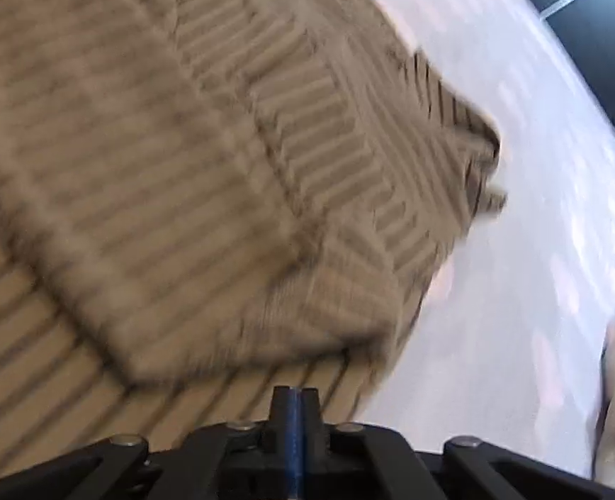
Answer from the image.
[INFO] point-to-point distance the surface at column 360, row 429–the surface at column 211, row 235: 4.3 inches
[INFO] viewer distance to the surface at column 360, row 429: 3.8 inches
[INFO] distance from camera to the surface at column 516, row 6: 41.4 inches
[INFO] farther of the surface at column 533, row 287 and the surface at column 268, row 453: The surface at column 533, row 287
[INFO] the surface at column 533, row 287 distance from the surface at column 268, row 453: 17.0 inches
[INFO] measured depth of the surface at column 534, row 315: 17.4 inches
